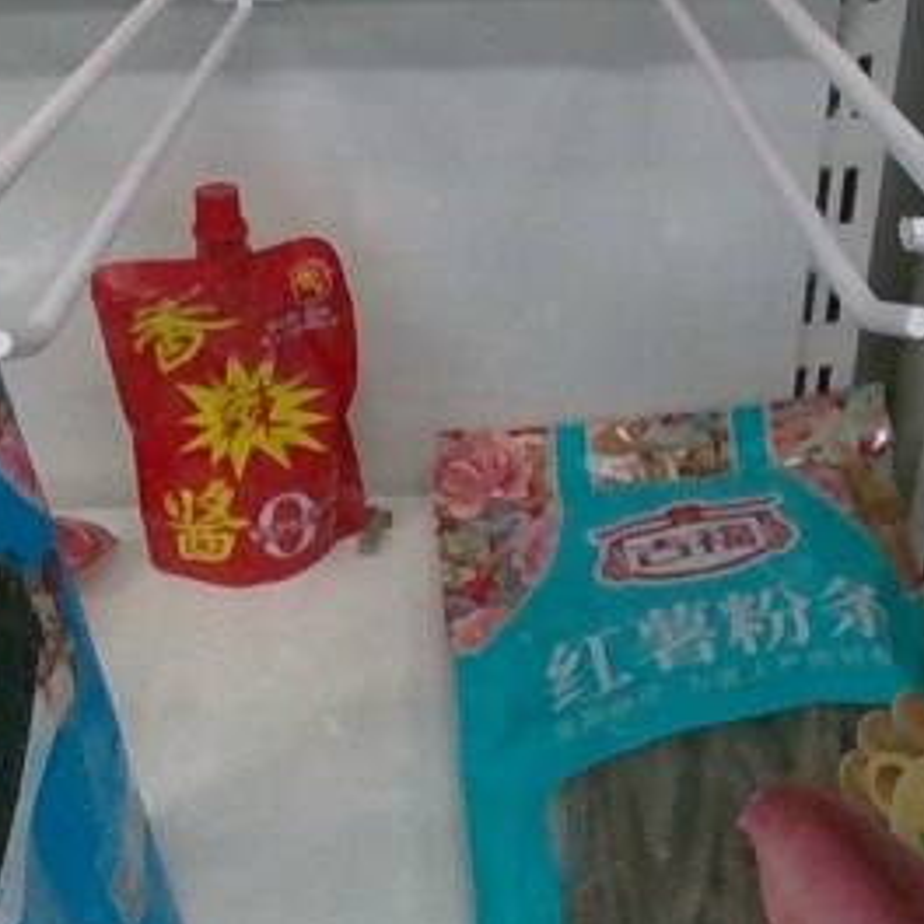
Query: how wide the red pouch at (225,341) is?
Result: roughly 3.6 inches
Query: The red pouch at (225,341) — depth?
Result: roughly 21.5 inches
